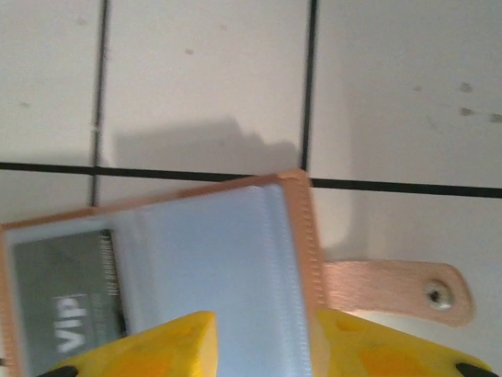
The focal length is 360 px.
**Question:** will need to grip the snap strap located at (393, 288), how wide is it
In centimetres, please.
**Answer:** 2.2

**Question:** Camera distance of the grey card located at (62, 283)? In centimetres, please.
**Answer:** 16.7

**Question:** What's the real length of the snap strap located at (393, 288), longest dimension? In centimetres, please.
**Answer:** 5.6

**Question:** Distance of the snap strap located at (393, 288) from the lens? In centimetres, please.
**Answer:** 14.6

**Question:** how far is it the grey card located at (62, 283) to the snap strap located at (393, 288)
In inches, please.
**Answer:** 5.8

